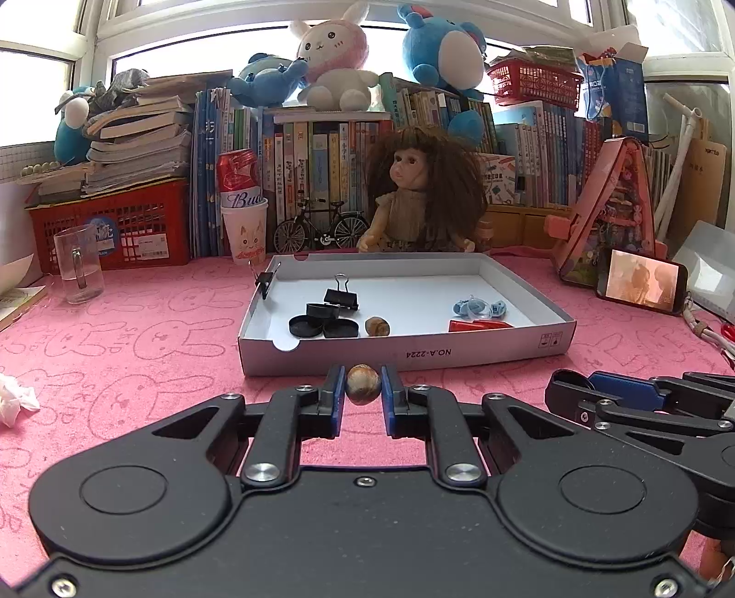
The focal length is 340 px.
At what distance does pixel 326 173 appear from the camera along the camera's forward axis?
595 mm

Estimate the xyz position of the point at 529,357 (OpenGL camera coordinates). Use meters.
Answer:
(0.150, -0.062, -0.285)

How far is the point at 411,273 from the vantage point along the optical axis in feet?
1.568

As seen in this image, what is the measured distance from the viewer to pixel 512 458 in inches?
2.60

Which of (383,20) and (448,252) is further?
(383,20)

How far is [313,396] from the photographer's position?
0.102 metres

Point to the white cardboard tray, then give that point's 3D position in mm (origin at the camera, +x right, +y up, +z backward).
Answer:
(414, 357), at (38, -53, -265)

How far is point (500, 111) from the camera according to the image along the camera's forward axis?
66.4cm

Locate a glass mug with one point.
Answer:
(81,267)

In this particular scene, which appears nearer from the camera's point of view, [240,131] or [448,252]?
[448,252]

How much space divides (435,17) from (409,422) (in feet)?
2.510

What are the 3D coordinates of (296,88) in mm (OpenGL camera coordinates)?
(-131, 380, -559)

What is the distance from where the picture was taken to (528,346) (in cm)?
27.8

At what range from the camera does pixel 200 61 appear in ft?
2.006

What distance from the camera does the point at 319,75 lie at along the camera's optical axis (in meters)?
0.581

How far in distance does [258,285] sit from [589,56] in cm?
97.7

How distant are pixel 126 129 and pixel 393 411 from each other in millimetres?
610

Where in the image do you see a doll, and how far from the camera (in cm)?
[421,193], 50.2 cm

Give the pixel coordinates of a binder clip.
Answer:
[341, 297]

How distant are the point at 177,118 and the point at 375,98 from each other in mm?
375

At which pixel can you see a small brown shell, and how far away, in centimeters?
(363,390), 13.8 centimeters

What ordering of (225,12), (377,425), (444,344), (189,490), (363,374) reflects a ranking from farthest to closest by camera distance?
(225,12), (444,344), (377,425), (363,374), (189,490)

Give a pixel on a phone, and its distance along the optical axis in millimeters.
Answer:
(641, 281), 392 millimeters
